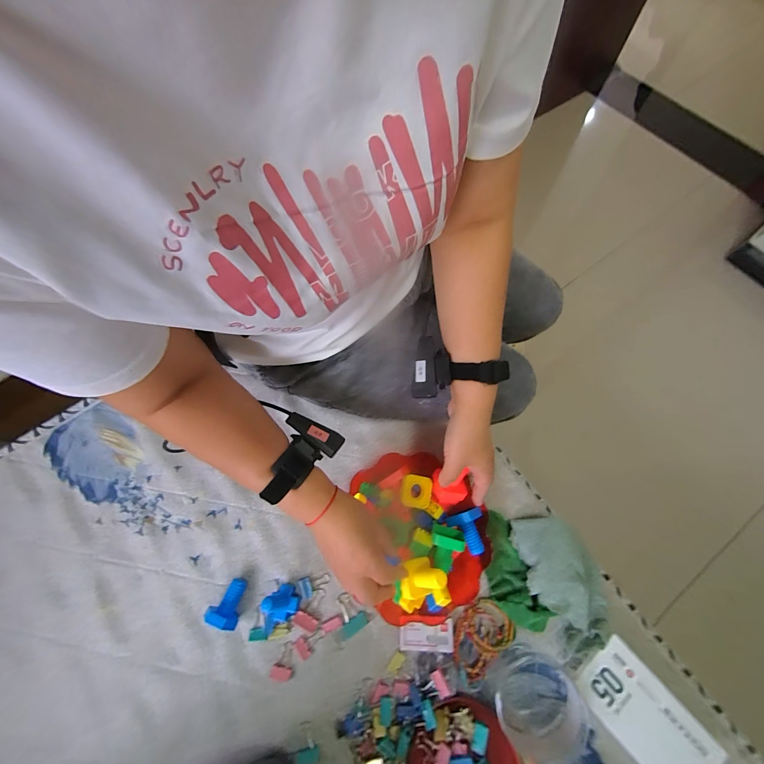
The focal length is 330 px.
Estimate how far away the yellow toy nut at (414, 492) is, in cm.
45.8
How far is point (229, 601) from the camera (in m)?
0.425
